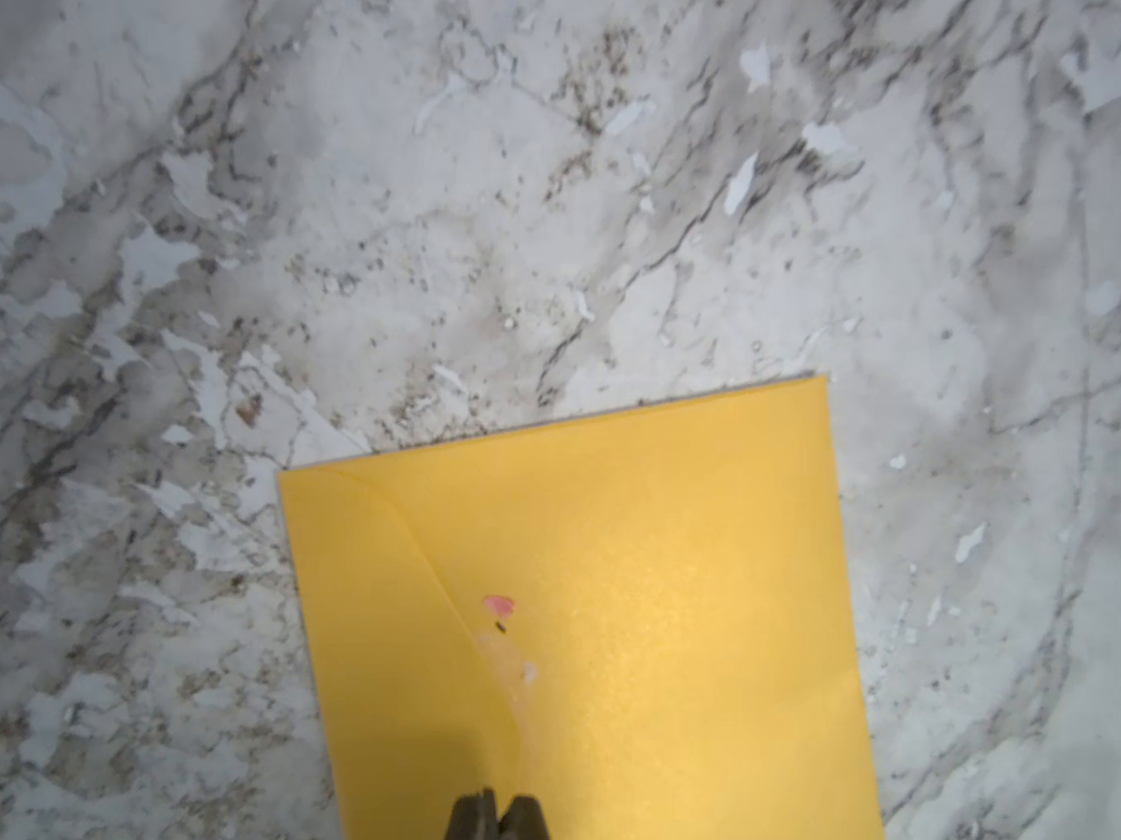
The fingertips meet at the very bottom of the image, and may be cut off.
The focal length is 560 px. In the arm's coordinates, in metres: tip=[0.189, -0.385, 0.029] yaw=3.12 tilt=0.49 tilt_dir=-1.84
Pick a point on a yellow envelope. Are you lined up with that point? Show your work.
Yellow envelope: pixel (672, 619)
Spot straight below the gripper: (475, 776)
Gap right in the image ~ 0.039 m
Gap up in the image ~ 0.029 m
Image right, in the arm's axes = (cos(yaw), sin(yaw)) = (cos(3.12), sin(3.12)) = (-1.000, 0.022)
Image up, in the arm's axes = (-sin(yaw), cos(yaw)) = (-0.022, -1.000)
Move = gap right * image right + gap up * image up = 0.039 * (-1.000, 0.022) + 0.029 * (-0.022, -1.000) = (-0.040, -0.028) m
Target = tip + move = (0.189, -0.385) + (-0.040, -0.028) = (0.149, -0.413) m
Distance to move = sqrt((-0.040)**2 + (-0.028)**2) = 0.049 m
Lined up (within 0.02 m)? 0.049 >= 0.02, so no
